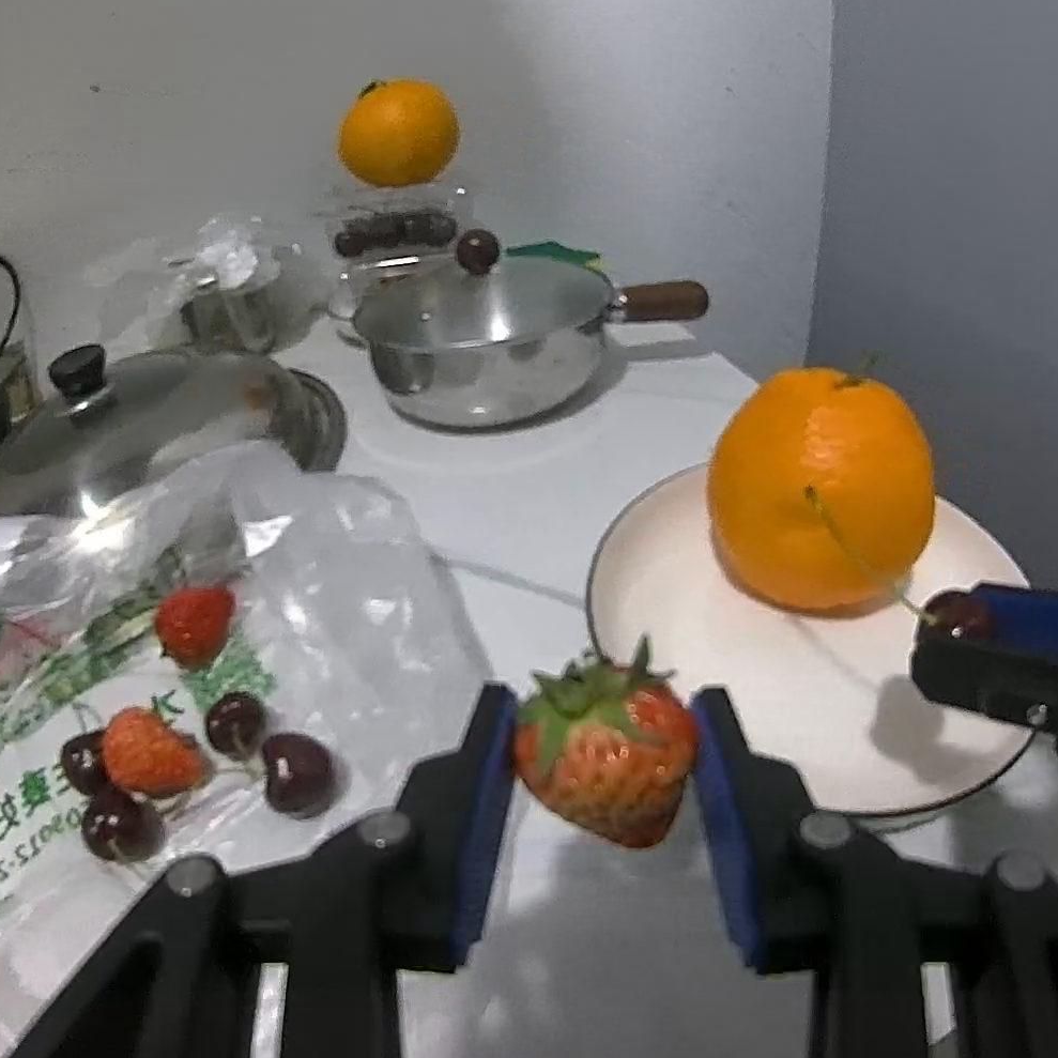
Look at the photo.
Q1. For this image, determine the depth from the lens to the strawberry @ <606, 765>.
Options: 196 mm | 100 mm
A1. 100 mm

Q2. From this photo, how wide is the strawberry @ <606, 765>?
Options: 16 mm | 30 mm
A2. 30 mm

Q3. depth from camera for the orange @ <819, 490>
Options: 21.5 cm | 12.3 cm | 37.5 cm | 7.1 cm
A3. 21.5 cm

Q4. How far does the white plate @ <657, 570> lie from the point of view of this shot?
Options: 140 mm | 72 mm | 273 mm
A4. 273 mm

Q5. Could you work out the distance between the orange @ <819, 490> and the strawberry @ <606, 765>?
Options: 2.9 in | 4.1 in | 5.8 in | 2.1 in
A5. 5.8 in

